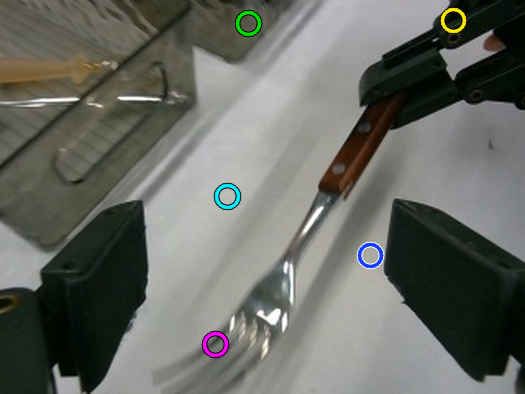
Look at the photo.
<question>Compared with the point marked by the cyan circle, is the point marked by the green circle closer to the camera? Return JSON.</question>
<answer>{"estimate": false}</answer>
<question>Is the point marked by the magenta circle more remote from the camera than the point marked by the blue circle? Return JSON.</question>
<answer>{"estimate": false}</answer>
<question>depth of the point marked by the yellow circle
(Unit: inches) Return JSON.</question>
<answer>{"estimate_in": 6.2}</answer>
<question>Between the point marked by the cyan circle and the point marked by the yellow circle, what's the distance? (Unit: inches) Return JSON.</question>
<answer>{"estimate_in": 5.8}</answer>
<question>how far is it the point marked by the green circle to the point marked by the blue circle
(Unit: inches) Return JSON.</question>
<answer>{"estimate_in": 7.4}</answer>
